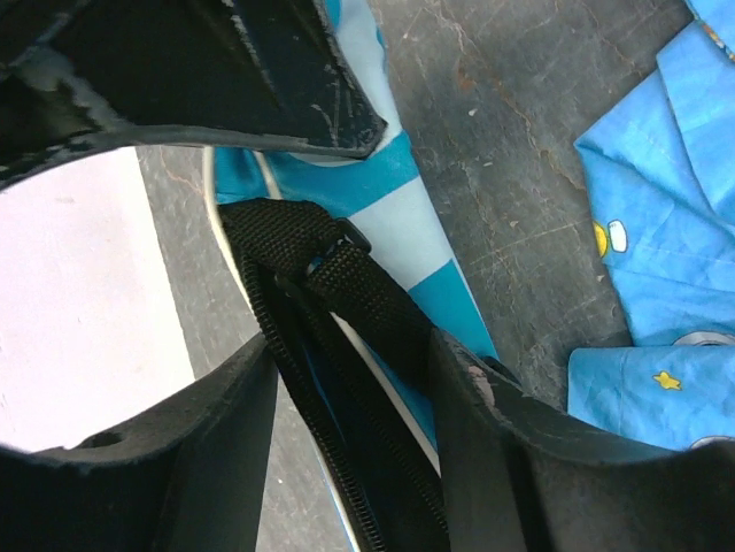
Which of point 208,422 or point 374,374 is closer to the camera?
point 208,422

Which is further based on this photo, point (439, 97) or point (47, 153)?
point (439, 97)

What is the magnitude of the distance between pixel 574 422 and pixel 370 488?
2.93 inches

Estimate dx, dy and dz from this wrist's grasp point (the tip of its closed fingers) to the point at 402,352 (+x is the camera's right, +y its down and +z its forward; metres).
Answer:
(0.014, 0.002, -0.010)

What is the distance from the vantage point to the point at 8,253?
0.516 meters

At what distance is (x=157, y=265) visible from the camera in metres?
0.605

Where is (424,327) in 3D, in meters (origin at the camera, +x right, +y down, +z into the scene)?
(0.016, 0.015, 0.142)

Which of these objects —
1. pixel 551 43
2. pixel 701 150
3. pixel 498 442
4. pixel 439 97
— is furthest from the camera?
pixel 439 97

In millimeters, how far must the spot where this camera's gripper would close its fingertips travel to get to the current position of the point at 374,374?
15

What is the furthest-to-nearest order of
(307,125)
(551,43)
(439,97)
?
(439,97) > (551,43) > (307,125)

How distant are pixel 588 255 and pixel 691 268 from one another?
0.052 m

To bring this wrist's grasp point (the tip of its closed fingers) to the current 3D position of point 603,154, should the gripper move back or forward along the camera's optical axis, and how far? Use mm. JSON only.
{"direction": "forward", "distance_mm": 92}

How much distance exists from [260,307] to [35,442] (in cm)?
51.2

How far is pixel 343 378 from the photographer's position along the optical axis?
0.443 ft

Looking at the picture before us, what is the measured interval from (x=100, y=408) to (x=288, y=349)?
516mm

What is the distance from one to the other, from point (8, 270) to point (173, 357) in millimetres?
199

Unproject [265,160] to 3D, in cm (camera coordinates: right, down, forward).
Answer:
(-2.8, -3.2, 13.8)

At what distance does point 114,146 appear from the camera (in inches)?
3.71

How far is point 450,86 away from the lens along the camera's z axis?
1.023 feet

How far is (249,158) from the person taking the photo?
5.35 inches

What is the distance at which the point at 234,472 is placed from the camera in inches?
3.59

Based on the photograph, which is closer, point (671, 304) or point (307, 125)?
point (307, 125)

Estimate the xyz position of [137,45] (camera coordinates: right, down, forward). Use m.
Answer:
(-0.045, -0.045, 0.096)

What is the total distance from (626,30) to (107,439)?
0.280 meters

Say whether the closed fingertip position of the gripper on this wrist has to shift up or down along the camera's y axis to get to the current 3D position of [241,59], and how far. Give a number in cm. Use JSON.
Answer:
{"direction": "up", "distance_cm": 6.9}

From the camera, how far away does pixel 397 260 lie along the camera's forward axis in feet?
0.526

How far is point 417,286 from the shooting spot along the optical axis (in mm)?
162
